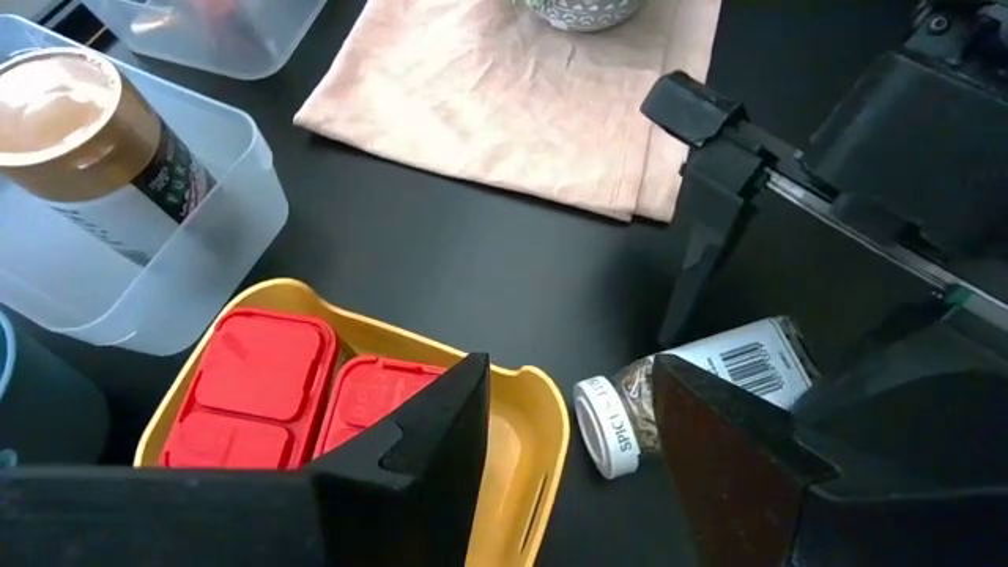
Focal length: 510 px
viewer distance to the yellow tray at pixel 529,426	24.4 centimetres.
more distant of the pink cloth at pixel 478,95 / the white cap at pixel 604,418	The pink cloth.
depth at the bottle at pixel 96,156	19.2 centimetres.
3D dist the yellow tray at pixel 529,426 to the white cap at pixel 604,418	4.3 centimetres.
